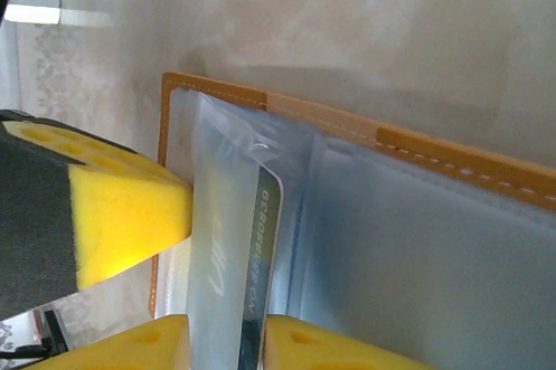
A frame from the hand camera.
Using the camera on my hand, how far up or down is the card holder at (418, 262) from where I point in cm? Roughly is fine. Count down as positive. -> -3
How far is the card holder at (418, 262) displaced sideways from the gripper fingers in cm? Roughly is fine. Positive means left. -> -3
